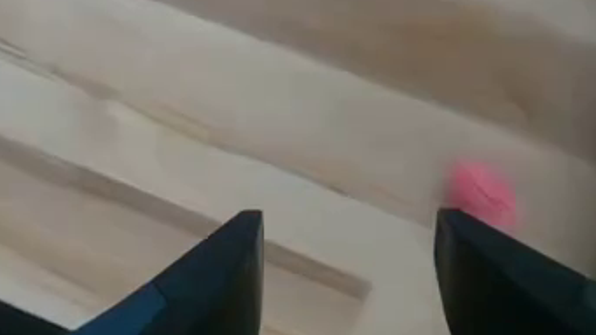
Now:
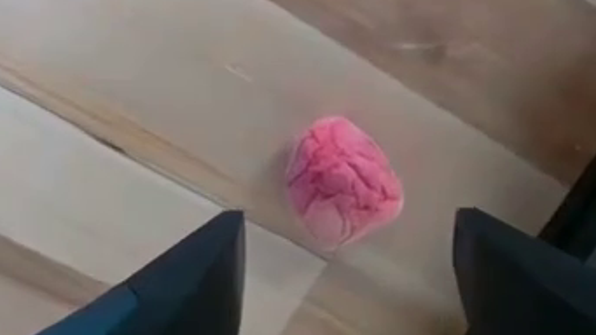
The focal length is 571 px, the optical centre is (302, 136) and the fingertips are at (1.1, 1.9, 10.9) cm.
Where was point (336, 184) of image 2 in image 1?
[472, 202]
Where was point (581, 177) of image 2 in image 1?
out of view
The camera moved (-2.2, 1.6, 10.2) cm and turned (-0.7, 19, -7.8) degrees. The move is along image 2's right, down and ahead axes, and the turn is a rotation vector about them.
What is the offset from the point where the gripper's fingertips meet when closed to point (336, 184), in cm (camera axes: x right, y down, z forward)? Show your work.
In image 1: (472, 202)
Lens distortion: small
Corrected for the turn = (472, 202) rotated by (0.7, -19, 7.8) degrees = (269, 201)
Disparity in x = 269 − 336 = -67 px
Pixels from centre = 269 − 302 = -33 px
Depth = (focal length × move right − pixels from centre × move ahead) ÷ disparity = (571 × (-2.2) − (-33) × 10.2) ÷ (-67) = (-1256.2 − (-336.6)) ÷ (-67) = -919.6 ÷ (-67) = 13.7 cm
Right of the camera = (x − centre x) × depth ÷ focal length = (336 − 302) × 13.7 ÷ 571 = 0.8 cm
Down from the camera = (y − centre y) × depth ÷ focal length = (184 − 136) × 13.7 ÷ 571 = 1.2 cm
From the fingertips = (right, down, depth) − fingertips = (0.8, 1.2, 13.7) − (1.1, 1.9, 10.9) = (-0.3, -0.7, 2.8) cm
Would the fingertips close on that exact spot? no
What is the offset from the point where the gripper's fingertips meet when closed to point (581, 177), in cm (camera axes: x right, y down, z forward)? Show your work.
In image 1: out of view, so can't triangulate
Estimated depth ≈ 16.3 cm
Right of the camera = (x − centre x) × depth ÷ focal length = (581 − 302) × 16.3 ÷ 571 = 8.0 cm
Down from the camera = (y − centre y) × depth ÷ focal length = (177 − 136) × 16.3 ÷ 571 = 1.2 cm
From the fingertips = (right, down, depth) − fingertips = (8.0, 1.2, 16.3) − (1.1, 1.9, 10.9) = (6.9, -0.7, 5.4) cm
Would the fingertips close on that exact spot? no
